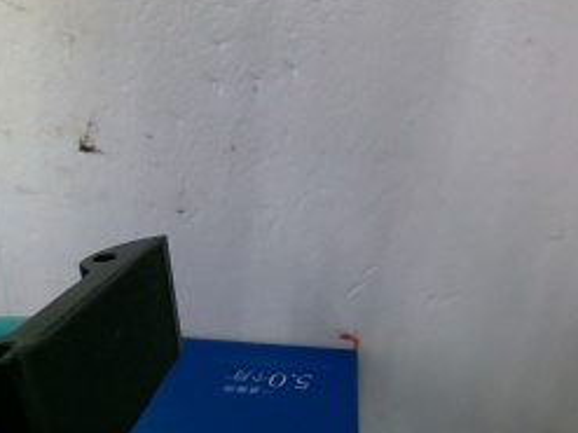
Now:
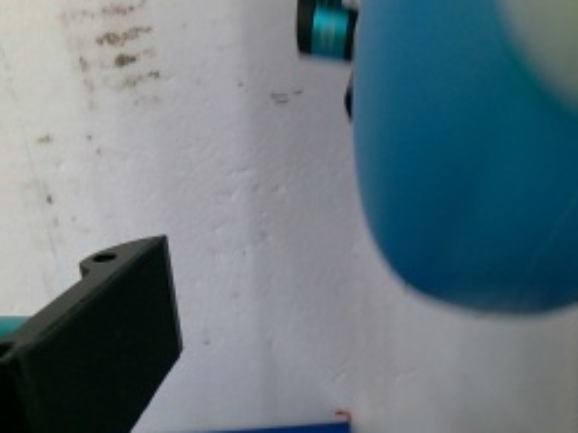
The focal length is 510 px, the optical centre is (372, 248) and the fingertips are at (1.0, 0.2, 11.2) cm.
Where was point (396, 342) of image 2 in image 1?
[438, 254]
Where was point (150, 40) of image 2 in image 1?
out of view
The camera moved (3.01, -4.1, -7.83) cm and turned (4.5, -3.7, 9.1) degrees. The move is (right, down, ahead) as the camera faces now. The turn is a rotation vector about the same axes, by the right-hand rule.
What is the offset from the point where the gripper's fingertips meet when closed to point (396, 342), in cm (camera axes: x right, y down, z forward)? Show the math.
In image 1: (438, 254)
Lens distortion: small
Corrected for the turn = (438, 254) rotated by (-4.5, 3.7, -9.1) degrees = (475, 281)
Parallax in x = 475 - 396 = 79 px
Pixels from centre = 475 - 372 = 103 px
Depth = (focal length * move right - pixels from centre * move ahead) / parallax = (510 * 3.01 - 103 * (-7.83)) / 79 = (1535.1 - (-806.49)) / 79 = 2341.59 / 79 = 29.6 cm
Right of the camera = (x - centre x) * depth / focal length = (396 - 372) * 29.6 / 510 = 1.4 cm
Down from the camera = (y - centre y) * depth / focal length = (342 - 248) * 29.6 / 510 = 5.5 cm
From the fingertips = (right, down, depth) - fingertips = (1.4, 5.5, 29.6) - (1.0, 0.2, 11.2) = (0.4, 5.3, 18.4) cm
Between the fingers? no
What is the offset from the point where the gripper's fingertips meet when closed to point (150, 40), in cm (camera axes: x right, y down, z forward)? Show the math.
In image 1: out of view, so can't triangulate
Depth ≈ 25.4 cm
Right of the camera = (x - centre x) * depth / focal length = (150 - 372) * 25.4 / 510 = -11.1 cm
Down from the camera = (y - centre y) * depth / focal length = (40 - 248) * 25.4 / 510 = -10.4 cm
From the fingertips = (right, down, depth) - fingertips = (-11.1, -10.4, 25.4) - (1.0, 0.2, 11.2) = (-12.1, -10.6, 14.2) cm
Between the fingers? no
